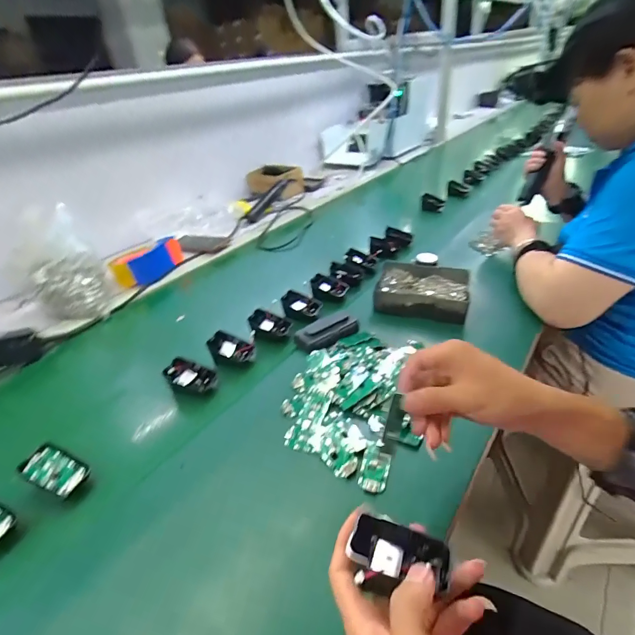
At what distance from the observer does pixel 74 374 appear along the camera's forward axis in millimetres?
727

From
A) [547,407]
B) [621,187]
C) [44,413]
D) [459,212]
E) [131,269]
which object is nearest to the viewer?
[547,407]

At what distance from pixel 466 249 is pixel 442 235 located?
397mm

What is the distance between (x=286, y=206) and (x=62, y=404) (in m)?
0.84

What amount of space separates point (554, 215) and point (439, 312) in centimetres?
46.8

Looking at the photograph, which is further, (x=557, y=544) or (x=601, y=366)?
(x=557, y=544)

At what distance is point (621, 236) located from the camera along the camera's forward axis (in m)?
0.55

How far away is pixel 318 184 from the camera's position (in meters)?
1.45

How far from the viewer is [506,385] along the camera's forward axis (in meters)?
0.34

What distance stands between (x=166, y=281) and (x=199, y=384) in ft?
1.40

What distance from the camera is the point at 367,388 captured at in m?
0.51

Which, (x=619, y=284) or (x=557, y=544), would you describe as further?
(x=557, y=544)

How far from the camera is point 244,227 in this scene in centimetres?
114.0

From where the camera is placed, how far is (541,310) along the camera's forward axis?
63.9cm

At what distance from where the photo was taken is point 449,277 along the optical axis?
72.7cm

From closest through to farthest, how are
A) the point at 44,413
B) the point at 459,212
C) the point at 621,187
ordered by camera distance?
the point at 621,187
the point at 44,413
the point at 459,212

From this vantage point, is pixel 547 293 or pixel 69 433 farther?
pixel 69 433

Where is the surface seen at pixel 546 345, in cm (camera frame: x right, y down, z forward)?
(44.9, 5.6, 75.9)

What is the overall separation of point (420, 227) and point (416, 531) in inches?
43.87

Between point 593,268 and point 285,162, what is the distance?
5.680ft

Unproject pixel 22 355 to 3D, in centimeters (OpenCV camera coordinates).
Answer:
(-49.1, 6.3, 64.6)

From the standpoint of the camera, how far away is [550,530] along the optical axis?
2.946 feet

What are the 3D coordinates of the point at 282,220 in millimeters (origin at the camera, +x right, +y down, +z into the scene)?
(-108, -301, 1202)
